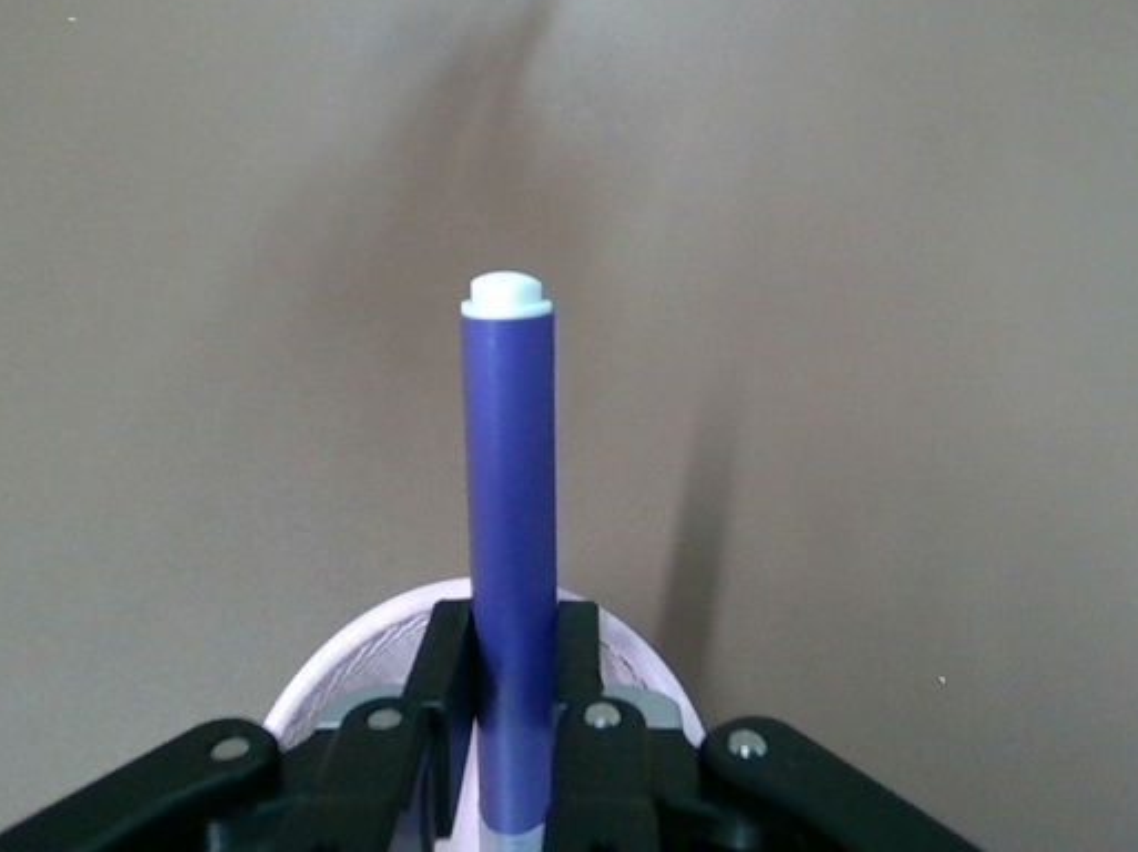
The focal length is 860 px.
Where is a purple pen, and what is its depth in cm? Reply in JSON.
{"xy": [509, 475], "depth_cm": 13.6}
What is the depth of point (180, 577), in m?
0.276
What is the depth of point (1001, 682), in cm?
26.1
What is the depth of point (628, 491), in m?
0.292
